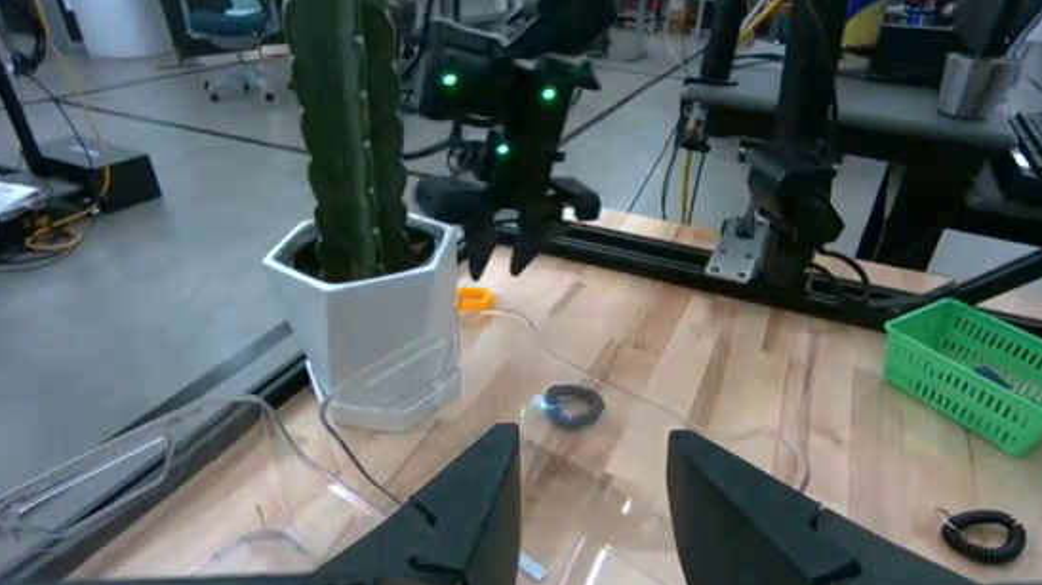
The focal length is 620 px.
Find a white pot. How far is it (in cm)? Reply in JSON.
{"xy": [374, 324], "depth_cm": 43.9}
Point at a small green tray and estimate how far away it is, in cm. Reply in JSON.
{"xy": [949, 370], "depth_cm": 52.3}
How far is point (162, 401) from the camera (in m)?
1.840
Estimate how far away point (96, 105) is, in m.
4.283
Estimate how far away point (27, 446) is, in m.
1.664
